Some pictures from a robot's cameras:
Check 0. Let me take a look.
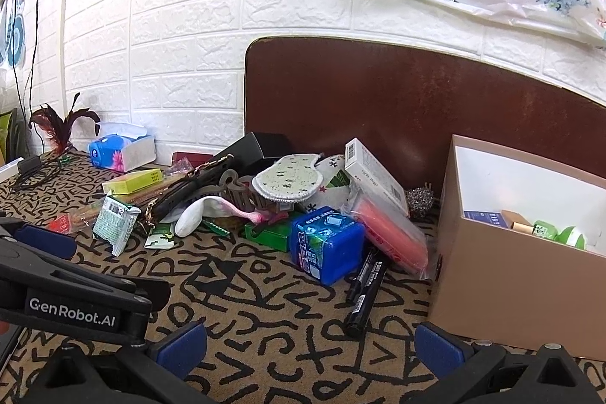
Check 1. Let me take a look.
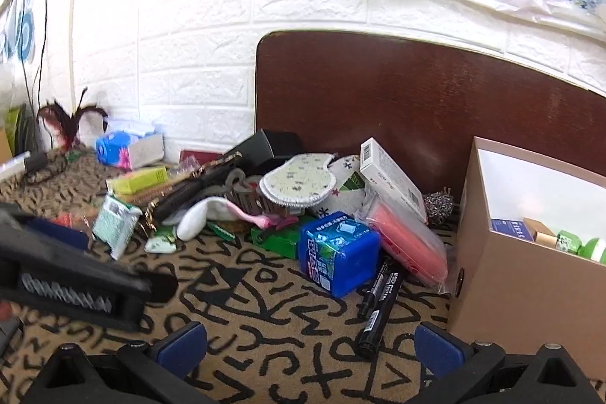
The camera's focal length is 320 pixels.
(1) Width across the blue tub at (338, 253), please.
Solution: 8.2cm
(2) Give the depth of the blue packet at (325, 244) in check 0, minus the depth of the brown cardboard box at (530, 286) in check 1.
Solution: 11.0cm
